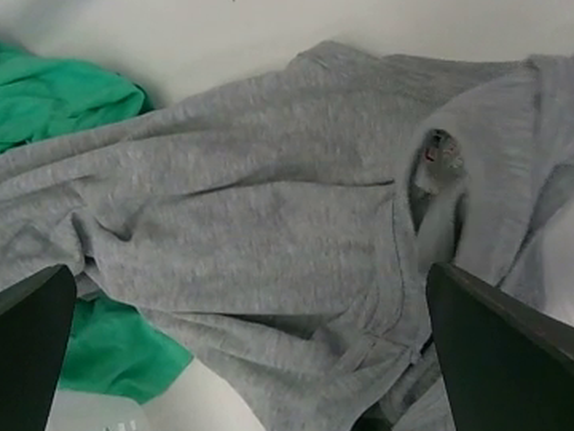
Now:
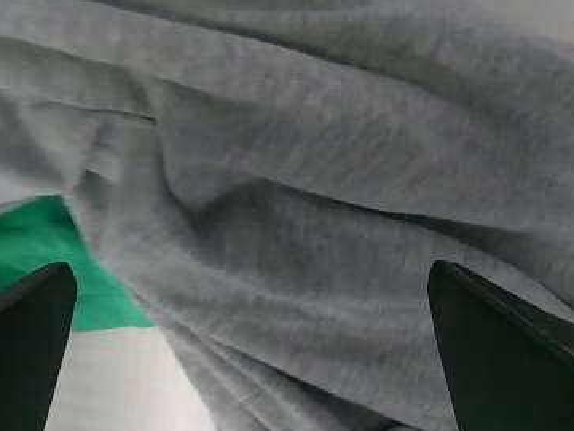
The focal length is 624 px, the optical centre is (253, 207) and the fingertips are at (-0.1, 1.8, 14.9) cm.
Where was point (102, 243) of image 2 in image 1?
[106, 283]
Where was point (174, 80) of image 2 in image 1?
[77, 176]
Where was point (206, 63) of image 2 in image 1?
[84, 162]
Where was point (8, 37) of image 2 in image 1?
[17, 193]
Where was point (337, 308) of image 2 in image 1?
[235, 263]
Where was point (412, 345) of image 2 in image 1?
[286, 262]
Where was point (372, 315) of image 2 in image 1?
[253, 256]
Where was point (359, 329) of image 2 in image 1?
[255, 269]
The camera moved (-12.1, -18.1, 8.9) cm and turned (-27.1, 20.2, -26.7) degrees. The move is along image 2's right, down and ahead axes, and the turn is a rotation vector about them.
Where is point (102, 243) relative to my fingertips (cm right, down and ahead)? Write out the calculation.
Match in image 1: (106, 283)
Lens distortion: small
Corrected for the turn = (106, 283) rotated by (27.1, -20.2, 26.7) degrees = (-128, -189)
Shift in y = -189 − 243 = -432 px
Pixels from centre = -189 − 207 = -396 px
Depth = (focal length × move down − pixels from centre × move ahead) ÷ shift = (624 × (-18.1) − (-396) × 8.9) ÷ (-432) = (-11294.4 − (-3524.4)) ÷ (-432) = -7770 ÷ (-432) = 18.0 cm
Right of the camera = (x − centre x) × depth ÷ focal length = (102 − 253) × 18.0 ÷ 624 = -4.4 cm
Down from the camera = (y − centre y) × depth ÷ focal length = (243 − 207) × 18.0 ÷ 624 = 1.0 cm
Offset = (right, down, depth) − fingertips = (-4.4, 1.0, 18.0) − (-0.1, 1.8, 14.9) = (-4.3, -0.8, 3.1) cm
Would closing now pinch that exact spot? no
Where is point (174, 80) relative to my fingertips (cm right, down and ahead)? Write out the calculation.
Match in image 1: (77, 176)
Lens distortion: small
Corrected for the turn = (77, 176) rotated by (27.1, -20.2, 26.7) degrees = (-129, -370)
Shift in y = -370 − 80 = -450 px
Pixels from centre = -370 − 207 = -577 px
Depth = (focal length × move down − pixels from centre × move ahead) ÷ shift = (624 × (-18.1) − (-577) × 8.9) ÷ (-450) = (-11294.4 − (-5135.3)) ÷ (-450) = -6159.1 ÷ (-450) = 13.7 cm
Right of the camera = (x − centre x) × depth ÷ focal length = (174 − 253) × 13.7 ÷ 624 = -1.7 cm
Down from the camera = (y − centre y) × depth ÷ focal length = (80 − 207) × 13.7 ÷ 624 = -2.8 cm
Offset = (right, down, depth) − fingertips = (-1.7, -2.8, 13.7) − (-0.1, 1.8, 14.9) = (-1.6, -4.6, -1.2) cm
Would closing now pinch that exact spot? no
